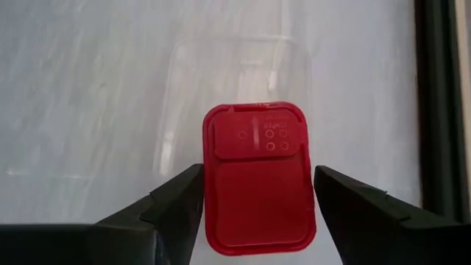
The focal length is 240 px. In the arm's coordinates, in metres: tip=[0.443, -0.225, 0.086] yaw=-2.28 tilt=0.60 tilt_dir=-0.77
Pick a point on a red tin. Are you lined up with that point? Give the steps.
Red tin: at (259, 177)
Spot straight below the gripper: (262, 174)
Gap right in the image ≈ -0.002 m
Gap up in the image ≈ -0.002 m
Image right, in the arm's axes = (cos(yaw), sin(yaw)) = (cos(-2.28), sin(-2.28)) = (-0.651, -0.759)
Image up, in the arm's axes = (-sin(yaw), cos(yaw)) = (0.759, -0.651)
Move = gap right · image right + gap up · image up = -0.002 · (-0.651, -0.759) + (-0.002) · (0.759, -0.651) = (0.000, 0.003) m
Goal = tip + move = (0.443, -0.225) + (0.000, 0.003) = (0.443, -0.222) m
Distance to move = √(0.000² + 0.003²) = 0.003 m
Lined up (within 0.02 m)? 0.003 < 0.02, so yes
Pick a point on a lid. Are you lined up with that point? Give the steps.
Lid: at (220, 183)
Spot straight below the gripper: (262, 174)
Gap right in the image ≈ -0.019 m
Gap up in the image ≈ -0.004 m
Image right, in the arm's axes = (cos(yaw), sin(yaw)) = (cos(-2.28), sin(-2.28)) = (-0.651, -0.759)
Image up, in the arm's axes = (-sin(yaw), cos(yaw)) = (0.759, -0.651)
Move = gap right · image right + gap up · image up = -0.019 · (-0.651, -0.759) + (-0.004) · (0.759, -0.651) = (0.009, 0.017) m
Goal = tip + move = (0.443, -0.225) + (0.009, 0.017) = (0.452, -0.208) m
Distance to move = √(0.009² + 0.017²) = 0.019 m
Lined up (within 0.02 m)? 0.019 < 0.02, so yes
